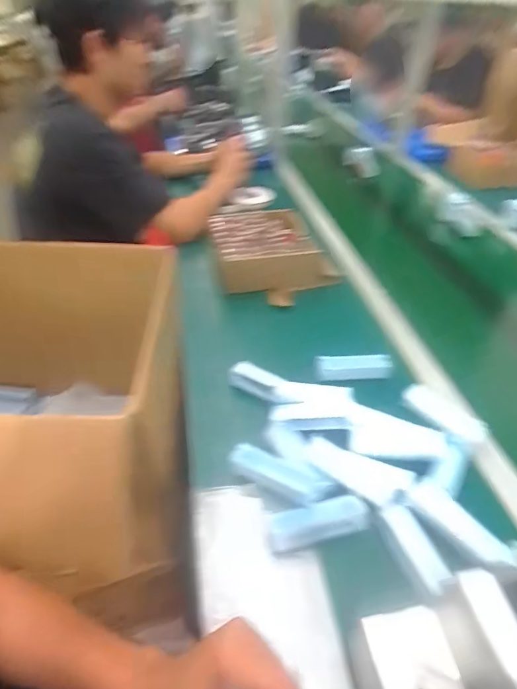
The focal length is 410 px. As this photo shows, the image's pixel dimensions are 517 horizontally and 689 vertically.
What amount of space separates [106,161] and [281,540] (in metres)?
0.754

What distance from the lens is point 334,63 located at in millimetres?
2348

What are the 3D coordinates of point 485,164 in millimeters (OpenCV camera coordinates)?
(690, -547, 1234)

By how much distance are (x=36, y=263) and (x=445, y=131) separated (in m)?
1.489

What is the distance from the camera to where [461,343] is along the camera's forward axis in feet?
6.253

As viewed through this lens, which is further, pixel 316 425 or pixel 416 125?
pixel 416 125

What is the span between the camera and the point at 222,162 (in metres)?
1.113

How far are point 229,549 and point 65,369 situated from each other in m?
0.584

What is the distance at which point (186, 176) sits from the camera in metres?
1.226

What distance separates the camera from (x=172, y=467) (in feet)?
1.752

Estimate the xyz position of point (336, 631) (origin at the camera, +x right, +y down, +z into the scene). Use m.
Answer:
(0.073, 0.266, 0.377)

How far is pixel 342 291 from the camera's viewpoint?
73.3cm

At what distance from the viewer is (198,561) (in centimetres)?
42.2

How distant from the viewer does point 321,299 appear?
735 millimetres

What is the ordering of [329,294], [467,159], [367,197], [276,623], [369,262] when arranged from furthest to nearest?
[369,262] > [367,197] > [467,159] > [329,294] > [276,623]

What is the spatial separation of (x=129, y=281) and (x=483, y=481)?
1.968ft

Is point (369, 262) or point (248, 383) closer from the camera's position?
point (248, 383)

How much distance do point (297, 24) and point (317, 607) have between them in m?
2.372

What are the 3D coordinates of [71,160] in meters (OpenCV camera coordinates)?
(-0.367, -0.360, 0.794)

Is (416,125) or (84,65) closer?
(84,65)

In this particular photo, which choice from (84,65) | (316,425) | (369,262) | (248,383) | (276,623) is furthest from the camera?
(369,262)

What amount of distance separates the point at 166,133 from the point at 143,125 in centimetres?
8.9

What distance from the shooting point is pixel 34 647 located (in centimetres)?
34.6
